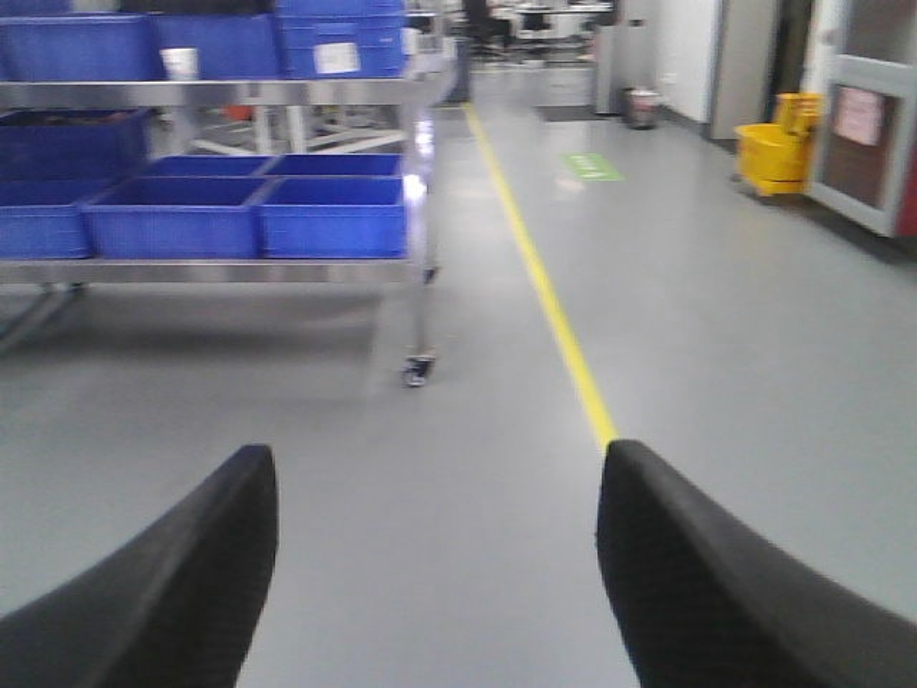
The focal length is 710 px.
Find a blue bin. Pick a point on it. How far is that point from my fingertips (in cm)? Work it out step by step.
Where the fingertips would meet: at (445, 491), depth ~ 12.0 cm
Blue bin: at (323, 215), depth ~ 194.9 cm
Forward = object depth - fingertip depth = 194.9 - 12.0 = 182.9 cm
Right of the fingertips ~ -33.4 cm
Down from the fingertips ~ -30.3 cm
Distance = sqrt(forward**2 + right**2 + down**2) = sqrt(182.9**2 + (-33.4)**2 + (-30.3)**2) = 188.4 cm
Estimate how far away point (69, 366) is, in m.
2.22
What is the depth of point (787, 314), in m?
2.56
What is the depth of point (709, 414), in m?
1.78
